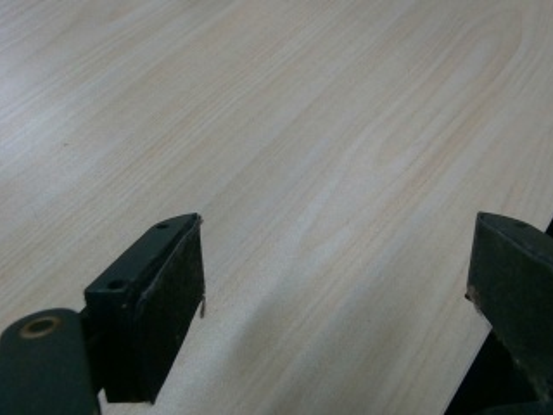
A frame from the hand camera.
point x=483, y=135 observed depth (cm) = 15
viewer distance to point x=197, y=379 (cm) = 12
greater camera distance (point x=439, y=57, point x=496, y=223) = point x=439, y=57
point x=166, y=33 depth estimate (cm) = 21
